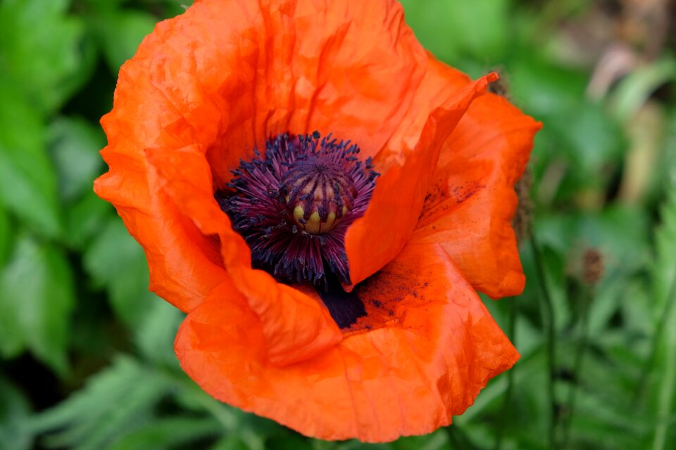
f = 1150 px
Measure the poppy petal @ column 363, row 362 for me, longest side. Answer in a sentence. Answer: The overall length of the poppy petal @ column 363, row 362 works out to 0.078m.
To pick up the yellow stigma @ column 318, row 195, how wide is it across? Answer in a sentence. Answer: Edge to edge, the yellow stigma @ column 318, row 195 spans 0.020m.
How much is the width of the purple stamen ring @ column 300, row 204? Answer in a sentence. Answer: The real width of the purple stamen ring @ column 300, row 204 is roughly 0.043m.
